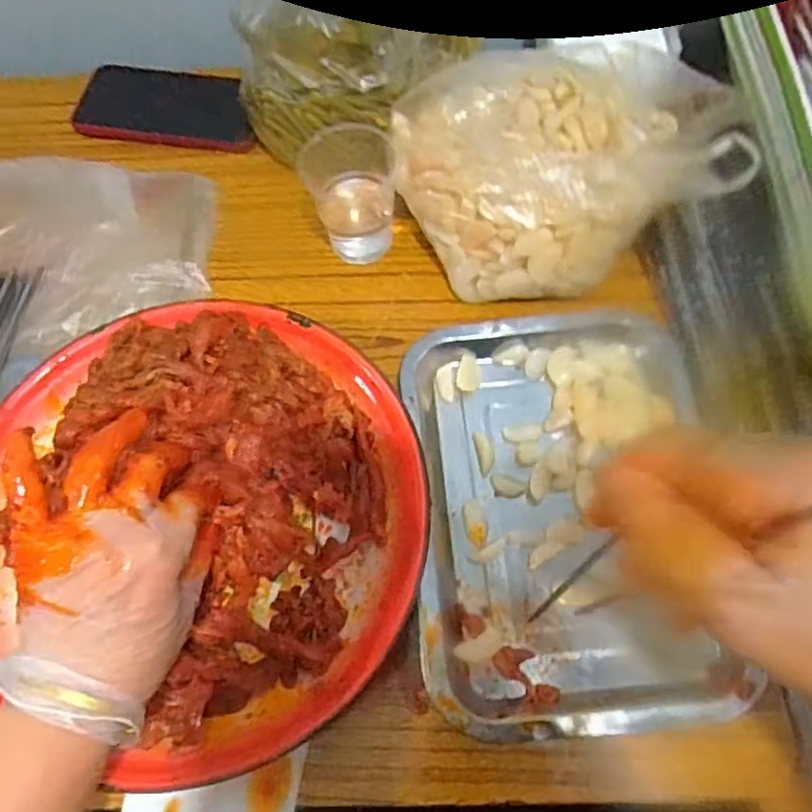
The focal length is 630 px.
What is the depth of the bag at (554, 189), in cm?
44.0
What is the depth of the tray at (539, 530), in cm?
39.1
